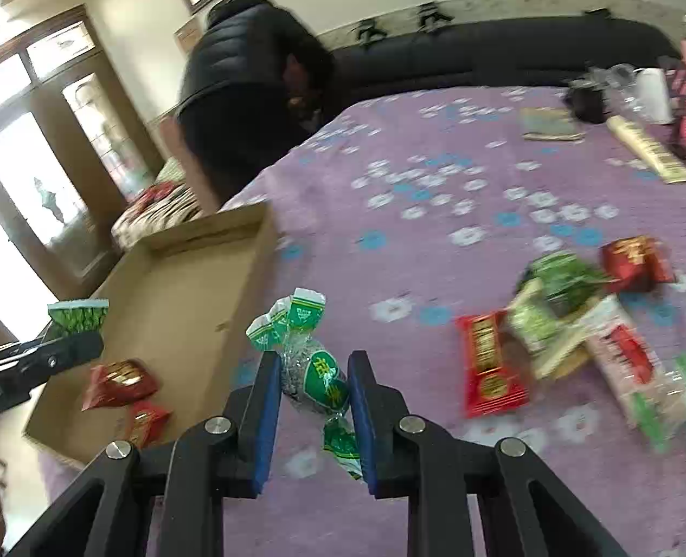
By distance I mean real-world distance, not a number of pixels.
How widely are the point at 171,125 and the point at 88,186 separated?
195.8 centimetres

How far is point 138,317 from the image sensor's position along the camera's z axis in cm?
31.3

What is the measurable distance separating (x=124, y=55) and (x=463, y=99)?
10.857 ft

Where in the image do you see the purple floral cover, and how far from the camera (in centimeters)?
(424, 210), 31.0 centimeters

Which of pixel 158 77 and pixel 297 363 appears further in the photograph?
pixel 158 77

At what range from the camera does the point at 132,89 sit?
2428 millimetres

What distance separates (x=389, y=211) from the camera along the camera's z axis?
0.329 m

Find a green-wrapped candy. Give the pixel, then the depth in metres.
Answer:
[316,379], 0.110 metres

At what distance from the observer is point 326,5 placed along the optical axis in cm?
138.1

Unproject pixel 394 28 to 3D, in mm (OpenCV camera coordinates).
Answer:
(290, -1254, 1320)

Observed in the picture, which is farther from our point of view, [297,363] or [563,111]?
[563,111]

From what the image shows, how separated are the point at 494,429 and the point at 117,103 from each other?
3.645m

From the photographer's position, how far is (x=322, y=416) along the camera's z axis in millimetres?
110

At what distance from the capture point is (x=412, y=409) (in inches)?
6.96

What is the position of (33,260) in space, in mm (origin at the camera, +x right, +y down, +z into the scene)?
(-2544, -140, 1866)

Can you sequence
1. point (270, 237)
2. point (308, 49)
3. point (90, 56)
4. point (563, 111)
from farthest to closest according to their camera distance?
point (90, 56)
point (308, 49)
point (563, 111)
point (270, 237)

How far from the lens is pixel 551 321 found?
0.152 meters

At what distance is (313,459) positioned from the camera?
0.555 feet
